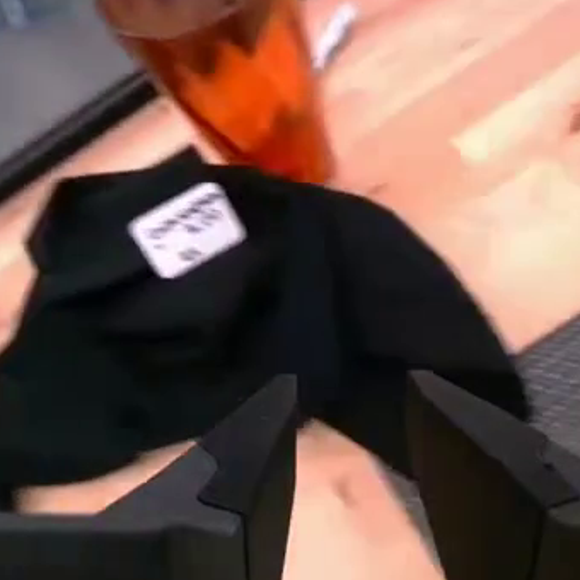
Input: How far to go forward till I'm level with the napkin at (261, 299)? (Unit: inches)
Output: Approximately 6.7 in.
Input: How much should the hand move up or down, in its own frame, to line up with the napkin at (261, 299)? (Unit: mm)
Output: Down 39 mm.
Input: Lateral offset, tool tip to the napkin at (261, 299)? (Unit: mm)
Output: Left 31 mm.
